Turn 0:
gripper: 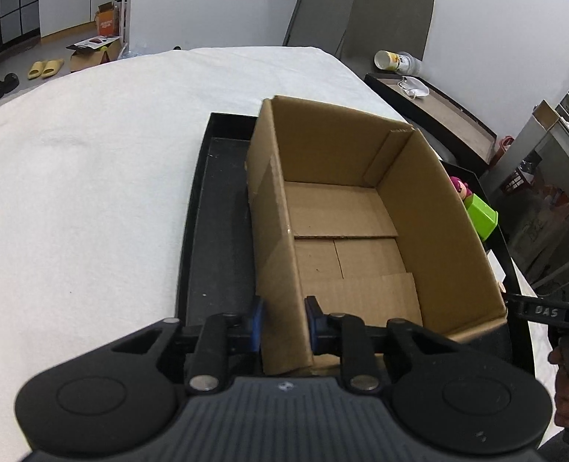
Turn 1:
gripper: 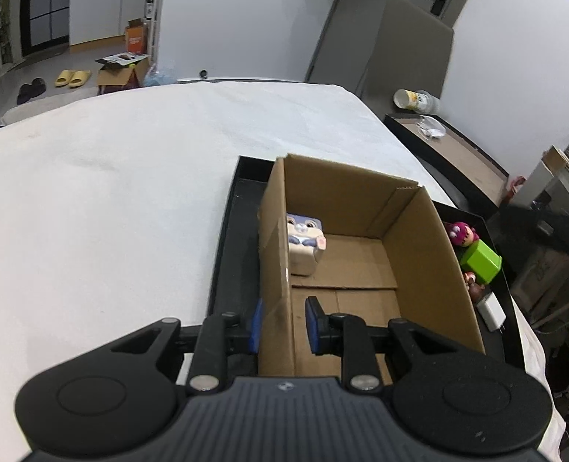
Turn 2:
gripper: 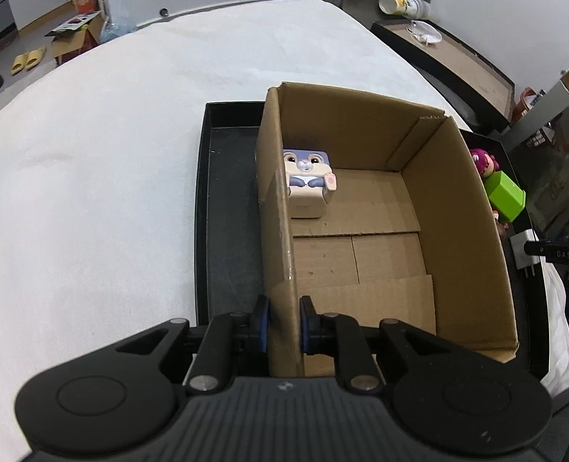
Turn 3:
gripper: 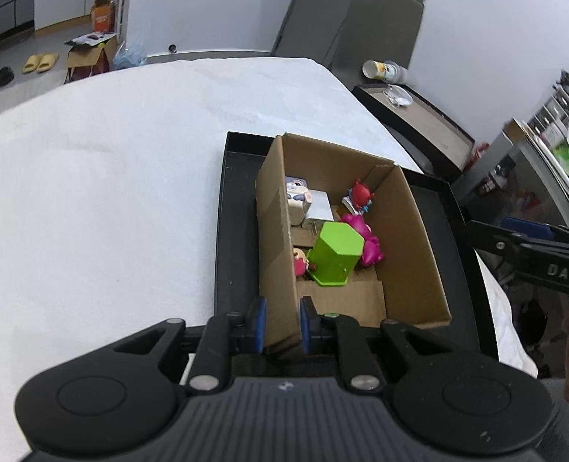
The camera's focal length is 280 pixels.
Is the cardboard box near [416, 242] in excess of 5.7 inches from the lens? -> Yep
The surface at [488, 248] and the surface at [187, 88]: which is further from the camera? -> surface at [187, 88]
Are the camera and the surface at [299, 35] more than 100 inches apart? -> Nope
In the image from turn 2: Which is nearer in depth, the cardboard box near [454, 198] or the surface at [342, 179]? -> cardboard box near [454, 198]
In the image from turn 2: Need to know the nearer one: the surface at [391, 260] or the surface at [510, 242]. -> surface at [391, 260]
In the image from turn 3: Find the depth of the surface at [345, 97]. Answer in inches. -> 22.7
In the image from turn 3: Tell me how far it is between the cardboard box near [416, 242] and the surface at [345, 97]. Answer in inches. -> 17.5
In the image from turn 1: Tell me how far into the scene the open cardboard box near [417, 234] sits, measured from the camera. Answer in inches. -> 9.8
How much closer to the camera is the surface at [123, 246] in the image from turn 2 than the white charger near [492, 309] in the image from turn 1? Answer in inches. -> 3.3
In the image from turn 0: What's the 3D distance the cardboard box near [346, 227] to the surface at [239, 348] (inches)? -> 7.1
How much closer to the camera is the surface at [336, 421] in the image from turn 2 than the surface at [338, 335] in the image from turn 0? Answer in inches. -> 2.0
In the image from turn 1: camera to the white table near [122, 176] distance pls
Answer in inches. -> 11.9
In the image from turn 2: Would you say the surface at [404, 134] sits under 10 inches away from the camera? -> Yep
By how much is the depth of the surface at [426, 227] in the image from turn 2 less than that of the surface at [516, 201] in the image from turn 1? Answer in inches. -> 7.6
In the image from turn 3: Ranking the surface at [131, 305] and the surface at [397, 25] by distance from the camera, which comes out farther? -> surface at [397, 25]
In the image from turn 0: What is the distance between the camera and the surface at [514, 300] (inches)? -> 10.8
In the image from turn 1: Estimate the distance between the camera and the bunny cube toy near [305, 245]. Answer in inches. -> 9.5
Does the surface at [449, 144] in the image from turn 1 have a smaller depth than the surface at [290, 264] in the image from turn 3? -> Nope
